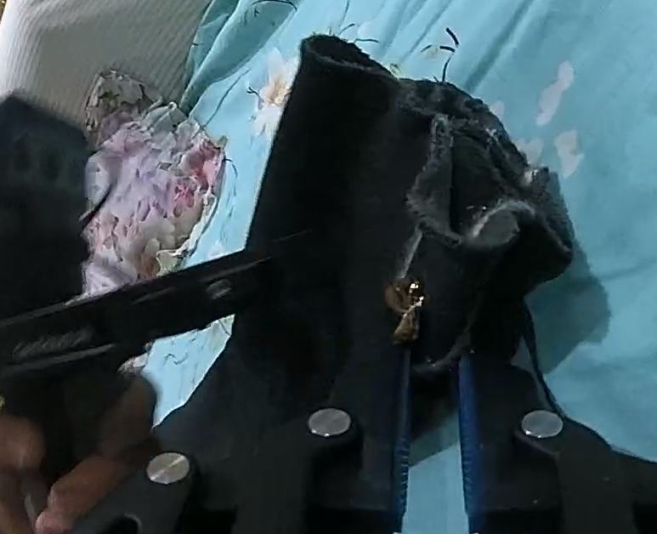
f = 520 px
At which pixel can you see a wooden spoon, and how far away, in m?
No wooden spoon in this image.
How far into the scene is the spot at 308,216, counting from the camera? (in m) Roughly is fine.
0.16 meters.
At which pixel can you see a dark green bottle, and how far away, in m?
Not in the image.
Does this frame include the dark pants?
Yes.
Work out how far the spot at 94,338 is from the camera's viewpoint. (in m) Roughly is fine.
0.15 meters.
